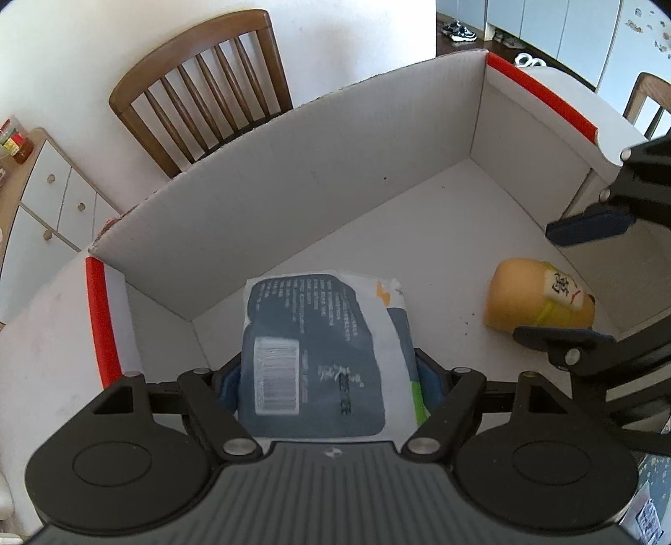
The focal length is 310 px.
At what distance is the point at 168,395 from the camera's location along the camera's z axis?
8.5 centimetres

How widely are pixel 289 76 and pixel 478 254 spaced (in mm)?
895

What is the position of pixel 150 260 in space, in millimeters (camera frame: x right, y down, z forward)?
(-103, -11, 158)

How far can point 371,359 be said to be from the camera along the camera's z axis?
12.3cm

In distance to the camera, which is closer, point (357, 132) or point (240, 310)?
point (357, 132)

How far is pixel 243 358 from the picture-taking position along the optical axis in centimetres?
12.3

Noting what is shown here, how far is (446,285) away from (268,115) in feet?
2.791

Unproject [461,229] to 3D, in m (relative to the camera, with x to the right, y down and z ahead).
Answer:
(0.097, -0.037, 0.220)

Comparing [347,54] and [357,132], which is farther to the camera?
[347,54]

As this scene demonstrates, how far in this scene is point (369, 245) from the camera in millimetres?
225

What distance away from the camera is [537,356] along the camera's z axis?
0.171 m

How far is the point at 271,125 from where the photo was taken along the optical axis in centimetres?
13.9

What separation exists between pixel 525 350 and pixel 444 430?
15.0 centimetres

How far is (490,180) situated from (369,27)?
0.893 m

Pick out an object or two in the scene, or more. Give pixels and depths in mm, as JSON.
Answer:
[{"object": "yellow egg-shaped toy", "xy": [541, 300], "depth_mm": 143}, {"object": "white cardboard box", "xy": [336, 176], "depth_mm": 189}]

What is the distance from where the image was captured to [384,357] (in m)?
0.125

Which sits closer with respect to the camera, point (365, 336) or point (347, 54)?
point (365, 336)

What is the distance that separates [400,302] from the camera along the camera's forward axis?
16.2 cm
